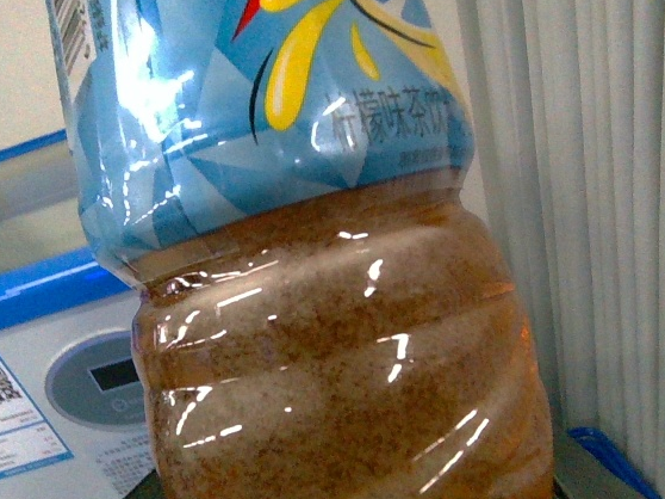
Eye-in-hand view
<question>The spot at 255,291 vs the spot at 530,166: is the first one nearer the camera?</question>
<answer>yes</answer>
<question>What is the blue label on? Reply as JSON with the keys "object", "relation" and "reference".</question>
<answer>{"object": "blue label", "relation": "on", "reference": "bottle"}</answer>
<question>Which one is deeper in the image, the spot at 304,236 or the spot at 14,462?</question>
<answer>the spot at 14,462</answer>
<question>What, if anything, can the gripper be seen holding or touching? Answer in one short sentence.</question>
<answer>No gripper fingers can be clearly seen, so it isn't plain whether it is holding the bottle in front of the camera.</answer>
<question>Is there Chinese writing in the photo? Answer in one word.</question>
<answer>Yes</answer>
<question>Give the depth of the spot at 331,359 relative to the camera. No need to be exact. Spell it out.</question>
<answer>six centimetres</answer>
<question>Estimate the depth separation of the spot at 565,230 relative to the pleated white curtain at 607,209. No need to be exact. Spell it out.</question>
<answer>ten centimetres</answer>
